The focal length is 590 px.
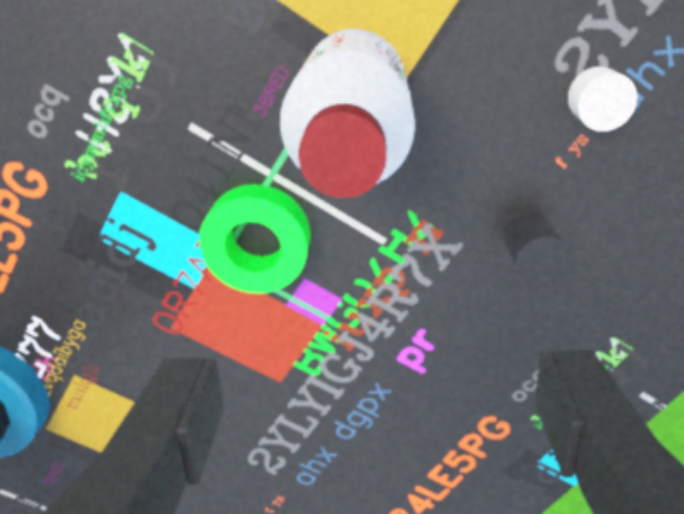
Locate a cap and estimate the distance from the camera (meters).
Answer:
[602, 99], 0.282 meters

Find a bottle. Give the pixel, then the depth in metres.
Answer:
(347, 119), 0.192 metres

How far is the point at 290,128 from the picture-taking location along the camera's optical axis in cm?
22.3

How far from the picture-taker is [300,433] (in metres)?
0.421

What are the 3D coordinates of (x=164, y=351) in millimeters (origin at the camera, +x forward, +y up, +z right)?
(393, -61, -115)

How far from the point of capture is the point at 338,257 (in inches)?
13.91

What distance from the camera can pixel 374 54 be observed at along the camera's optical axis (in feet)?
0.778

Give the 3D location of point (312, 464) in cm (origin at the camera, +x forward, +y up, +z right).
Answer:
(43.5, -15.3, -2.1)

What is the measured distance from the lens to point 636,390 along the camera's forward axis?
0.389 m

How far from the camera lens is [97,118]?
1.055 ft

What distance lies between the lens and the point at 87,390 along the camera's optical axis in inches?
16.22

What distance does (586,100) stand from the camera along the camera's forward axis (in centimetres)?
28.3
